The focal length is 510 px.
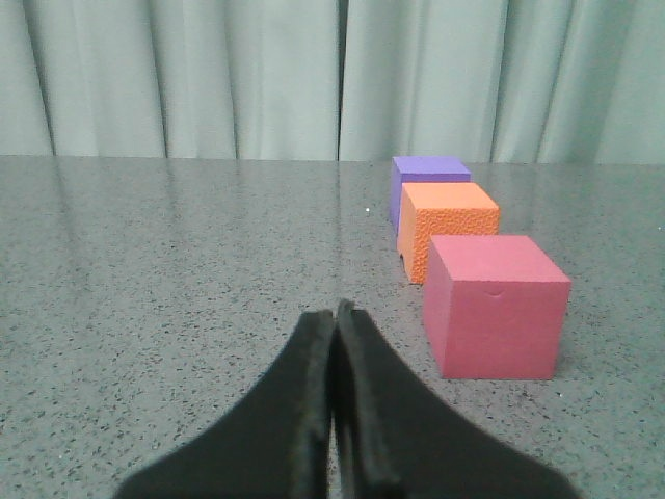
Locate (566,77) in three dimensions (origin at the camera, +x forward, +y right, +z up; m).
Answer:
(0.664, 0.302, 0.192)

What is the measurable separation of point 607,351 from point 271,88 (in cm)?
52.0

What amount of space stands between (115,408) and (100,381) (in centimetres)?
2.7

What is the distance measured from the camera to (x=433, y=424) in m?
0.072

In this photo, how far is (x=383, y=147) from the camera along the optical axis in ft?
2.343

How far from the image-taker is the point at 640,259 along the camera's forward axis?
0.422 m

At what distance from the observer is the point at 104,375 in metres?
0.279

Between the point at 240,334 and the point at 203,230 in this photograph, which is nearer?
the point at 240,334

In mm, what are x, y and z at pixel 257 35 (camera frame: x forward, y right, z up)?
(660, -98, 246)

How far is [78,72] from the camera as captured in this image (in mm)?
673

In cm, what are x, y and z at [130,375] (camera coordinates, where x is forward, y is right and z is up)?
(27.9, -11.0, -8.1)

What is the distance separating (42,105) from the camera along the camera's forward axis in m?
0.688

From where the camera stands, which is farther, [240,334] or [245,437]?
[240,334]

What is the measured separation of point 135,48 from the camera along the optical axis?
0.655m

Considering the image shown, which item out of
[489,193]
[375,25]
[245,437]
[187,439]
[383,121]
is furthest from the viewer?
[383,121]

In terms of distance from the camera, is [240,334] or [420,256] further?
[420,256]

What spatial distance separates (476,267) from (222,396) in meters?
0.148

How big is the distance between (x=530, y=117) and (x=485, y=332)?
49.9 cm

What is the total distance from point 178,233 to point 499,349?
0.309m

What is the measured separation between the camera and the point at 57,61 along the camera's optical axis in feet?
2.195

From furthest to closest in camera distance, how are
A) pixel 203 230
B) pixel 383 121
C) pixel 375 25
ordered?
pixel 383 121 → pixel 375 25 → pixel 203 230

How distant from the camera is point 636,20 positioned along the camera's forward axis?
648mm

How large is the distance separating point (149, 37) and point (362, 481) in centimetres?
69.3
